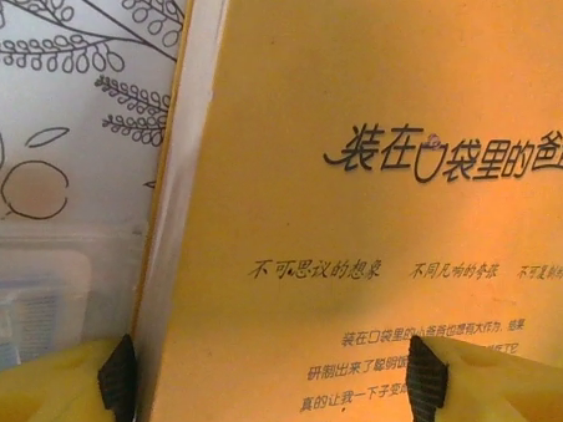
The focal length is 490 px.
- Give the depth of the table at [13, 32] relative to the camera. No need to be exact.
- 7 cm.
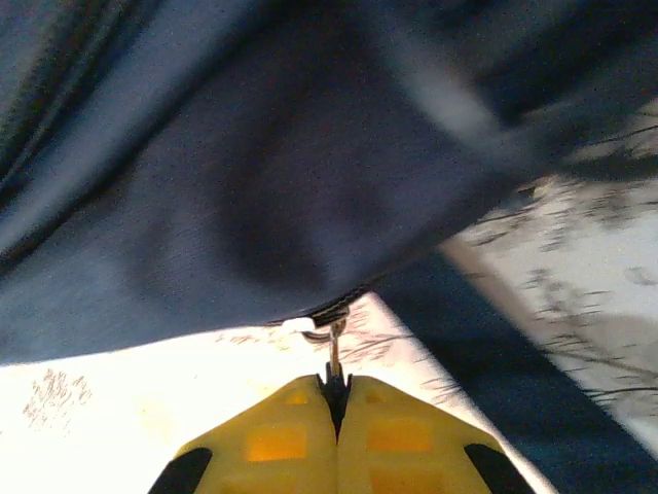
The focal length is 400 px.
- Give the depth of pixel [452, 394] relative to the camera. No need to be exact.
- 11 cm.
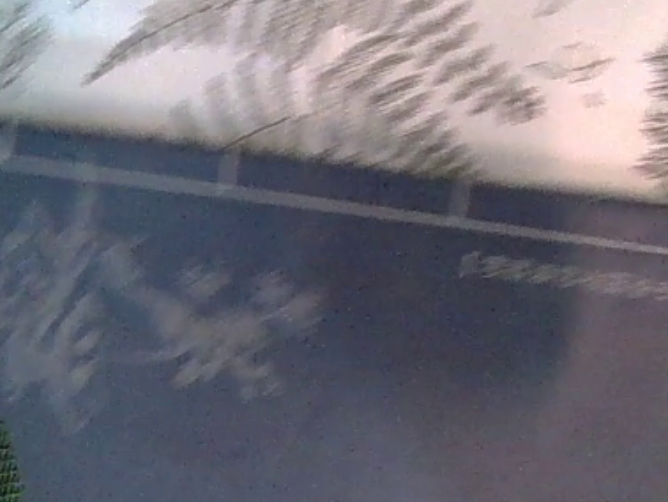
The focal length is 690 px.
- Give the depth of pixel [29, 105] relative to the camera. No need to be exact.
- 15 cm.
